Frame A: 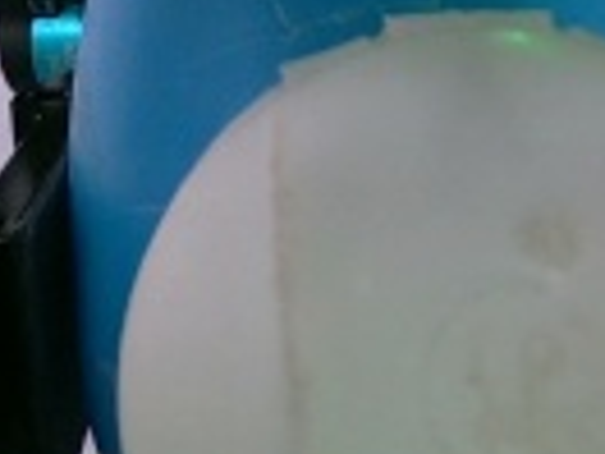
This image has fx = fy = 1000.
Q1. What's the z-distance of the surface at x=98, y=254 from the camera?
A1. 8.3 cm

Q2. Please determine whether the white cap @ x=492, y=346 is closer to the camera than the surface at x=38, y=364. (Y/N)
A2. Y

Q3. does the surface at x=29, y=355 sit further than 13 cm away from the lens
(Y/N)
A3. N

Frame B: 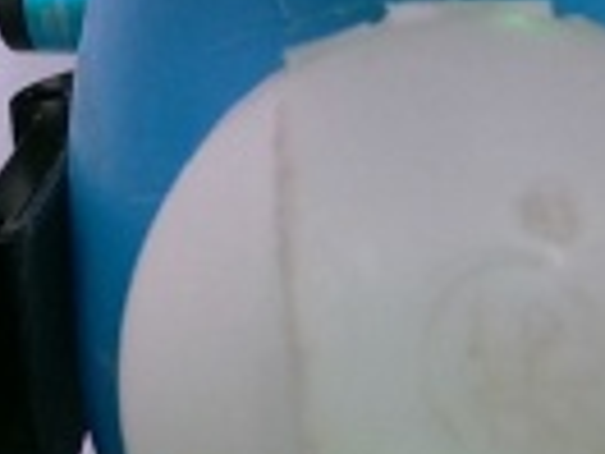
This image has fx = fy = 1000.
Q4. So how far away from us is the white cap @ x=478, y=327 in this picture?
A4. 5.4 cm

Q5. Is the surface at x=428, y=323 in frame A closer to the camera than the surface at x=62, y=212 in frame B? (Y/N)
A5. Y

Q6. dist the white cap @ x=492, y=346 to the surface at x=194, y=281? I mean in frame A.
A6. 1.8 cm

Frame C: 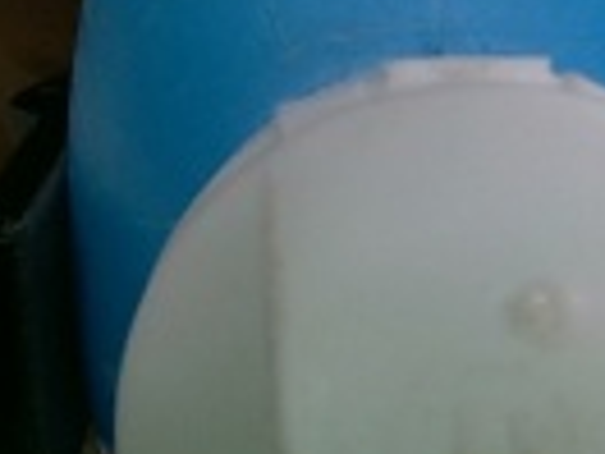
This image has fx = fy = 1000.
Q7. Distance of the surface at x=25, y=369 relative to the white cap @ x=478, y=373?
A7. 4.3 cm

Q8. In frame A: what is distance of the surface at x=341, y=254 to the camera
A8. 5.7 cm

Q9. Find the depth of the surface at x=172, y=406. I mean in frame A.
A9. 6.1 cm

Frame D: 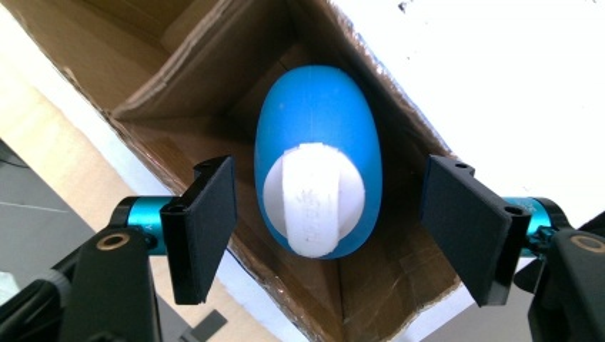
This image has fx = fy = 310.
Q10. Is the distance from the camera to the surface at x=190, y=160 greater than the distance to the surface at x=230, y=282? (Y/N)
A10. N

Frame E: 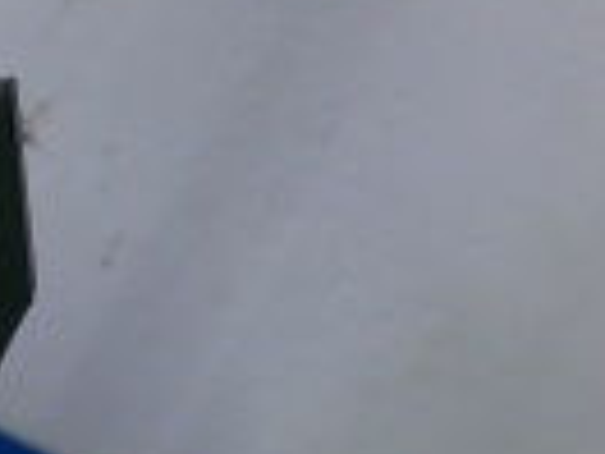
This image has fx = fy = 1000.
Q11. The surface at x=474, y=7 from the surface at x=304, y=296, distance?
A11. 9.3 cm

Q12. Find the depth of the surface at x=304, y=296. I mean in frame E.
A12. 28.4 cm

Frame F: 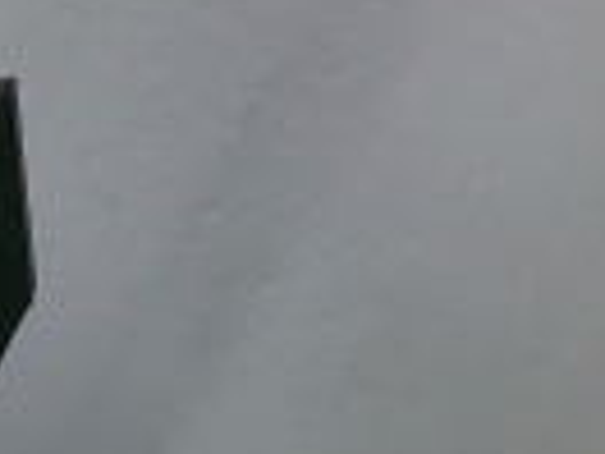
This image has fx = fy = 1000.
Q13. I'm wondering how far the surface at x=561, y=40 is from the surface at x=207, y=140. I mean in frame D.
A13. 29.8 cm

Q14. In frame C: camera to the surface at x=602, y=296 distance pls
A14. 5.6 cm

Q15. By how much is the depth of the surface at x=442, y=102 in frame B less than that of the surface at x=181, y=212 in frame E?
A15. 22.0 cm

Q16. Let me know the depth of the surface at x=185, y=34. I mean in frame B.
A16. 7.7 cm

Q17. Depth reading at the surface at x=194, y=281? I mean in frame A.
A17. 6.1 cm

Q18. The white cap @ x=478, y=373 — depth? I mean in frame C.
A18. 5.5 cm

